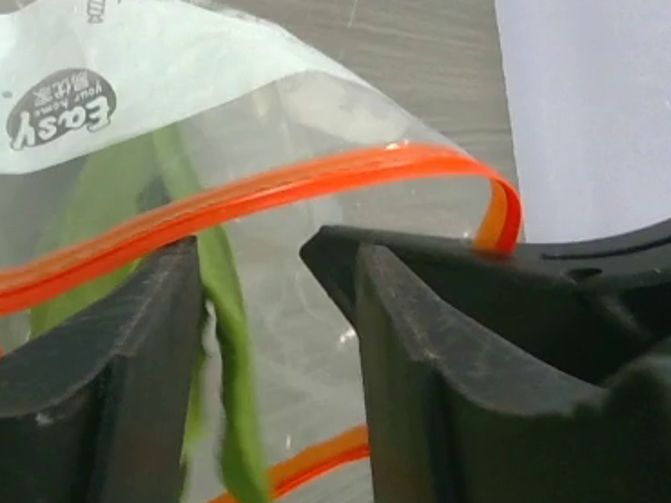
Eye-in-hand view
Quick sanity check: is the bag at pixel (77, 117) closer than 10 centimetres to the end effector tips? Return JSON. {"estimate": true}
